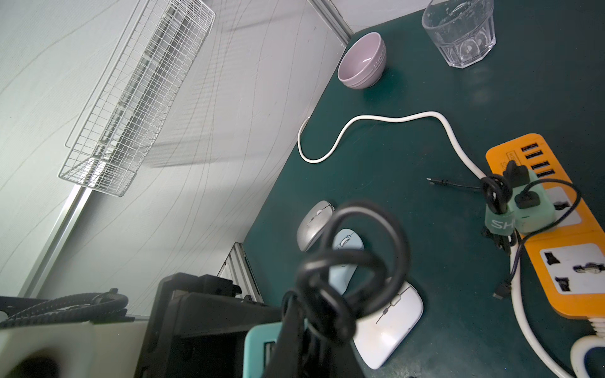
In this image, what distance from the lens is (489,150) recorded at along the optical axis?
26.2 centimetres

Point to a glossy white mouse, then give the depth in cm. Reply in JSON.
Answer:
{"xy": [392, 323], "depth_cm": 26.6}

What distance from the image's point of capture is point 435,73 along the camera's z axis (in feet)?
1.282

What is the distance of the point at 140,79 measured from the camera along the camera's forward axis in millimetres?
466

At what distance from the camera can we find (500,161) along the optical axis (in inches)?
9.81

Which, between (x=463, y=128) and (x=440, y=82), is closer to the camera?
(x=463, y=128)

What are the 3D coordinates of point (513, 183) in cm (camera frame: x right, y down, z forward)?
(17.3, -0.1, 18.0)

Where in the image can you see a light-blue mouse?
[348, 243]

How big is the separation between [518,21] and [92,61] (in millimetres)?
764

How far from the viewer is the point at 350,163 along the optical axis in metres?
0.461

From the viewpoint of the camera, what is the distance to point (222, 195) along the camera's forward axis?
64.6 centimetres

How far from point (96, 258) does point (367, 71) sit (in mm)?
782

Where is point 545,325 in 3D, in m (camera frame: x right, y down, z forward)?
(0.214, 0.120, 0.193)

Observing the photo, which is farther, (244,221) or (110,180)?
(244,221)

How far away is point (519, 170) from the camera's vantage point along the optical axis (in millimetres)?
176

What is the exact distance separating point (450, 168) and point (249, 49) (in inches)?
21.60

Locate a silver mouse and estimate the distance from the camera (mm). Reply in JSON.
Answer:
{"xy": [313, 225], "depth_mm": 435}

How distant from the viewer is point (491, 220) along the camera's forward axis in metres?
0.166

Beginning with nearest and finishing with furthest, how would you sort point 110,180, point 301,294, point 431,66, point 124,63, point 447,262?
point 301,294 < point 447,262 < point 431,66 < point 124,63 < point 110,180

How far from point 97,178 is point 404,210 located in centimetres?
62.4

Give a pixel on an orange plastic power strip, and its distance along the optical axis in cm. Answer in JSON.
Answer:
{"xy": [556, 235], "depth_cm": 19.0}

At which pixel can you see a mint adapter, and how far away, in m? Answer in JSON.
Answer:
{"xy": [532, 209], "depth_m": 0.175}
